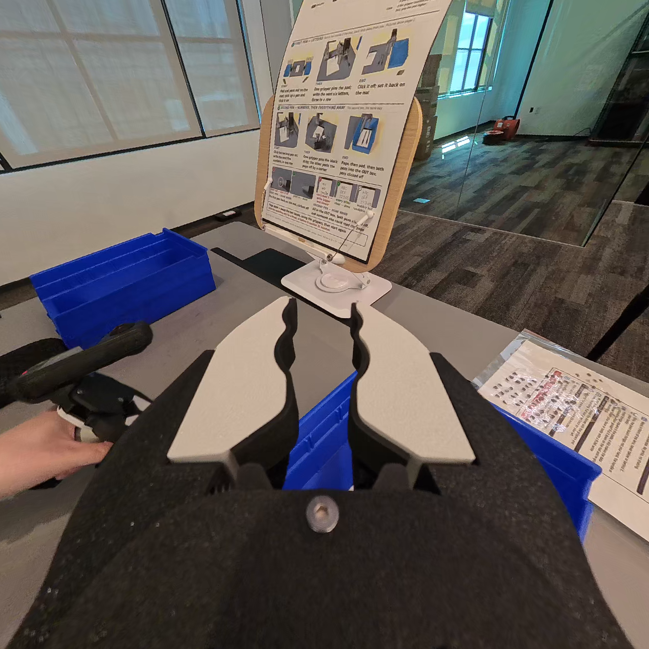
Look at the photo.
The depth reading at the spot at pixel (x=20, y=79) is 1.86 meters.
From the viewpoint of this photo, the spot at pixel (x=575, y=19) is 4.18 meters away.
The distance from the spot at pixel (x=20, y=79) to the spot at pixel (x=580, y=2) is 7.04 meters.
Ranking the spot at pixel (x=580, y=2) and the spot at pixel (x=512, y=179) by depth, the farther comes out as the spot at pixel (x=580, y=2).
